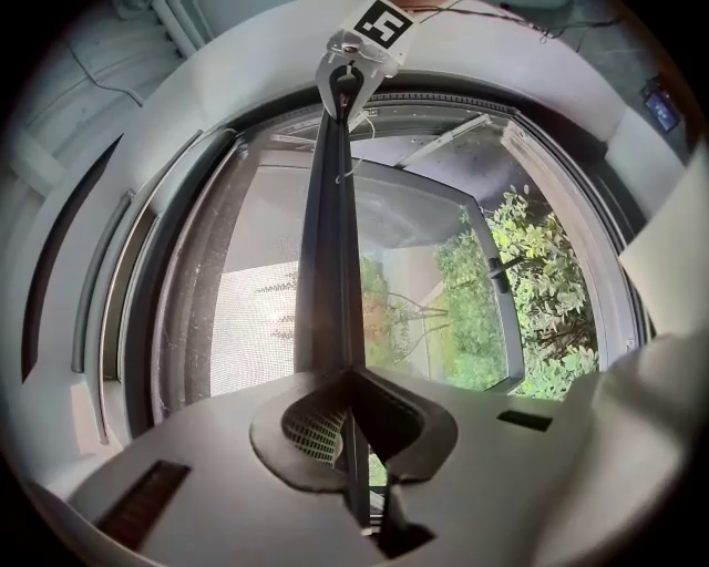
Next, the distance between point (x=244, y=368) and point (x=249, y=177). (in centimeters) Just the number.
43.4
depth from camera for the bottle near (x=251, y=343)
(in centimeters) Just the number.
Not in frame
Point to any bar, then give the depth in centimeters.
(x=329, y=244), 13.0 cm
